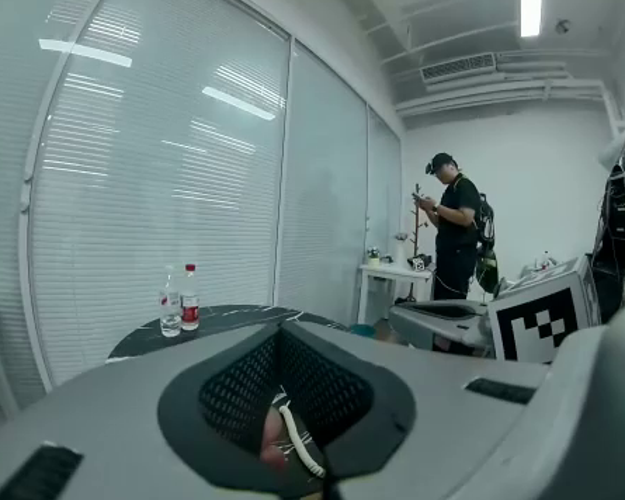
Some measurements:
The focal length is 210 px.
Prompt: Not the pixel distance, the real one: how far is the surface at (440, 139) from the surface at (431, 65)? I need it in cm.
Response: Just about 103.0 centimeters.

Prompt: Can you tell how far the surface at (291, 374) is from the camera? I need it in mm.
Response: The depth is 100 millimeters.

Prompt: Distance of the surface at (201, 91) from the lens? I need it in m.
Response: Depth: 0.681 meters.

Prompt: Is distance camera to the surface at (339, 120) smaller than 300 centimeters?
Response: Yes.

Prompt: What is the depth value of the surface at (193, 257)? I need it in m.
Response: Depth: 0.810 meters.

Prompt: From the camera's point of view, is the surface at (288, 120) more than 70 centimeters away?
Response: Yes.

